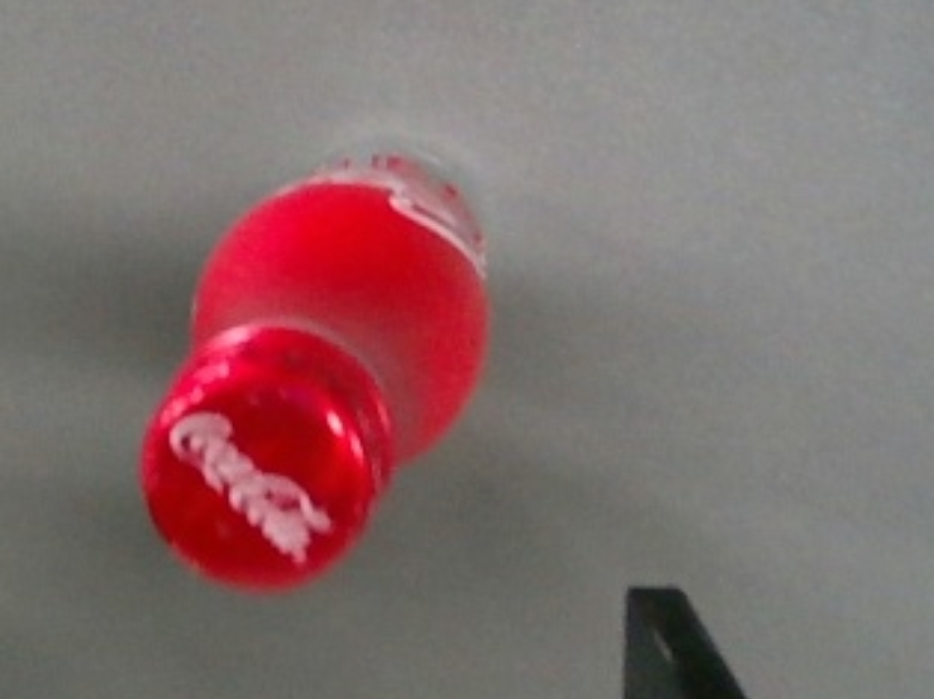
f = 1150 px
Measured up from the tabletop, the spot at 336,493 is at 0.181 metres.
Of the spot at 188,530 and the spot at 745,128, the spot at 745,128 is lower.
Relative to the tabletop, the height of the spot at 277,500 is 0.182 metres.
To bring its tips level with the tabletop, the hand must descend 0.150 metres.
